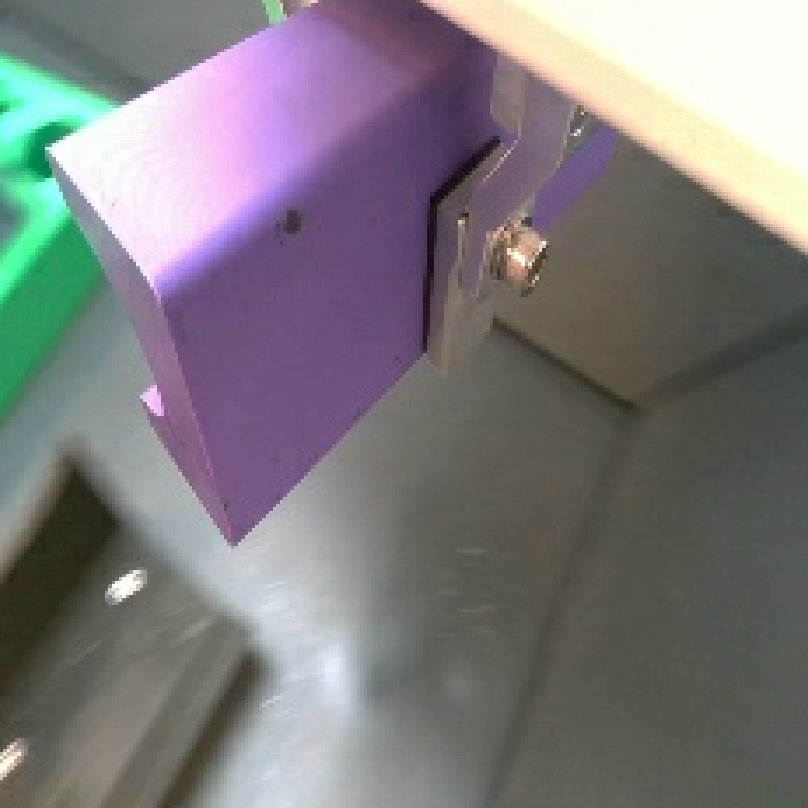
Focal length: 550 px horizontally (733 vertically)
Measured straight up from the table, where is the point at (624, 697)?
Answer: Its height is 4.0 centimetres.
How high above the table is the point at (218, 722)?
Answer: Its height is 0.0 centimetres.
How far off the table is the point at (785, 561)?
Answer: It's 7.1 centimetres up.
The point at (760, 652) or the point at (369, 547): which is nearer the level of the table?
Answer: It's the point at (369, 547).
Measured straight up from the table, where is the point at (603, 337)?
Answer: Its height is 2.4 centimetres.
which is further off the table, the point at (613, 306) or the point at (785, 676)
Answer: It's the point at (785, 676).
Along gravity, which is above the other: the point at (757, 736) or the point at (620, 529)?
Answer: It's the point at (757, 736).
